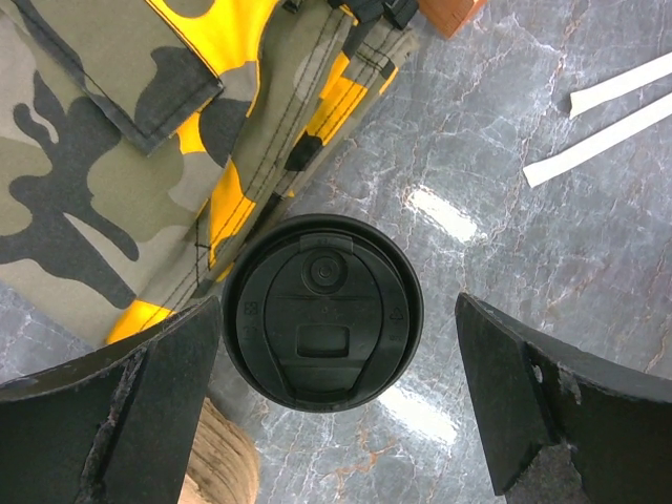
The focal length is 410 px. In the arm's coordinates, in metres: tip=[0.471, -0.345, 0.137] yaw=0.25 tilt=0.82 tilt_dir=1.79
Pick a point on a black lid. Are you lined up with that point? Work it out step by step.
Black lid: pixel (322, 312)
Going straight down, the gripper lands at: (336, 296)
Gap right in the picture: about -0.006 m
Gap up in the picture: about -0.006 m
Picture right, in the arm's axes = (cos(yaw), sin(yaw)) = (cos(0.25), sin(0.25)) = (0.969, 0.247)
Picture up, in the arm's axes = (-sin(yaw), cos(yaw)) = (-0.247, 0.969)
Move = gap right * picture right + gap up * picture up = -0.006 * (0.969, 0.247) + (-0.006) * (-0.247, 0.969) = (-0.004, -0.007) m
Target = tip + move = (0.471, -0.345) + (-0.004, -0.007) = (0.467, -0.352) m
Length of the move = sqrt((-0.004)^2 + (-0.007)^2) = 0.008 m
Lined up (within 0.02 m)? 0.008 < 0.02, so yes
